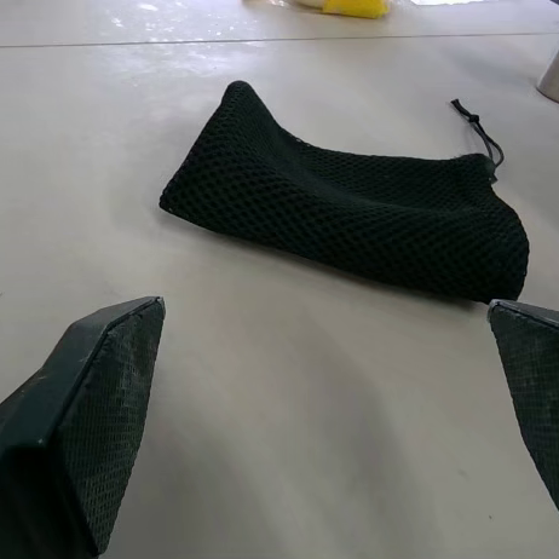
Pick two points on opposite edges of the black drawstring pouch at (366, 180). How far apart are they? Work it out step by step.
Physical span ≈ 13.1 cm
Edge pixels: (192, 145), (513, 211)
Span in the image = √((513 - 192)² + (211 - 145)²) = 328 px
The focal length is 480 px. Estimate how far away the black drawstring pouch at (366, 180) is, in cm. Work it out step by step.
Distance from the camera = focal length × physical span / span in the image = 480 × 13.1 / 328 = 19.2 cm
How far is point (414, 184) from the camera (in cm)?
21.9
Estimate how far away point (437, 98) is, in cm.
31.1
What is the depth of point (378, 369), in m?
0.152
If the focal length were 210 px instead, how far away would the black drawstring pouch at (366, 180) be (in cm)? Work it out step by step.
Distance from the camera = focal length × physical span / span in the image = 210 × 13.1 / 328 = 8.4 cm
